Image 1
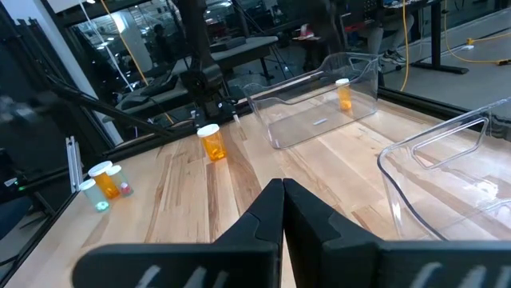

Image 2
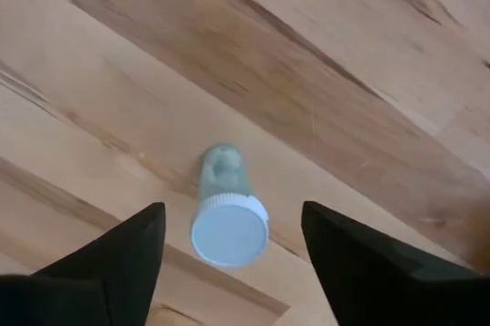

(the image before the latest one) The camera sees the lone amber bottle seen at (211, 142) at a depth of 517 millimetres.
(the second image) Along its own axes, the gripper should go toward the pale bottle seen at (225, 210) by 5 millimetres to the left and 6 millimetres up.
